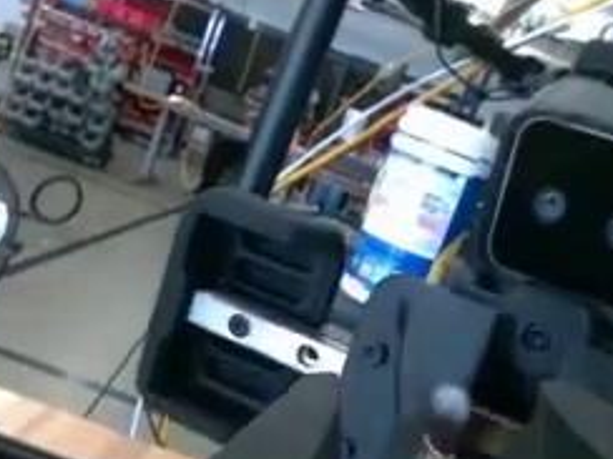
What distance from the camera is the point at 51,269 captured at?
3.584 meters

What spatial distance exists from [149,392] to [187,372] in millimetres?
11

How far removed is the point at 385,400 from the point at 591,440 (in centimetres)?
7.9

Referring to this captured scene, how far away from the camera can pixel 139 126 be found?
494.5 centimetres

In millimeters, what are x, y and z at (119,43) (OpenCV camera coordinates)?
(-1060, -1063, 4840)

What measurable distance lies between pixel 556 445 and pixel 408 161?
2.419 ft

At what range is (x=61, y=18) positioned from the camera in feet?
15.639

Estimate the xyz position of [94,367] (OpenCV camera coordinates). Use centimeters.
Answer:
(-71.4, 47.3, 281.6)

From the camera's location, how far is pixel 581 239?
187mm

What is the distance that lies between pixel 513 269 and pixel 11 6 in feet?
16.338

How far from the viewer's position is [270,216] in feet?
0.677

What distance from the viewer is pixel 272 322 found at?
204 millimetres

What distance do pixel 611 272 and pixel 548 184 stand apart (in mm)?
26

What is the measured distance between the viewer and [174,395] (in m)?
0.217

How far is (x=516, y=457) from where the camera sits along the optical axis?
136mm

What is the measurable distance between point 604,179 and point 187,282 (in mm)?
105

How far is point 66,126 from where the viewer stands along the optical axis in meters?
4.858

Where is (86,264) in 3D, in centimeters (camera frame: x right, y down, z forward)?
(-99.3, 16.5, 381.4)
